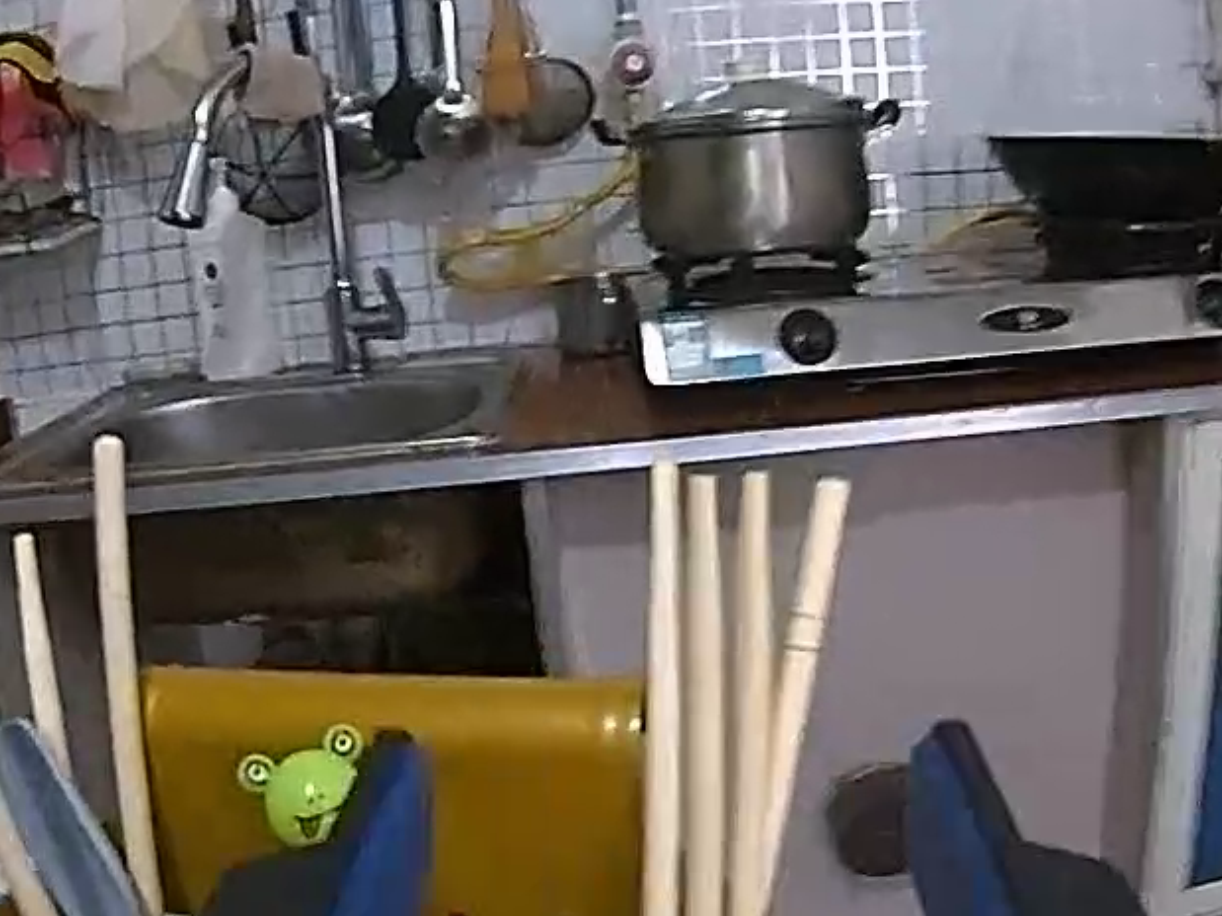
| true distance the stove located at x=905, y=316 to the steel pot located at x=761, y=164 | 21.2 cm |
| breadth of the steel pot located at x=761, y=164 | 23.0 cm |
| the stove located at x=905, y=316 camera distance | 109.4 cm |
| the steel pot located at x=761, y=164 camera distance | 116.6 cm |
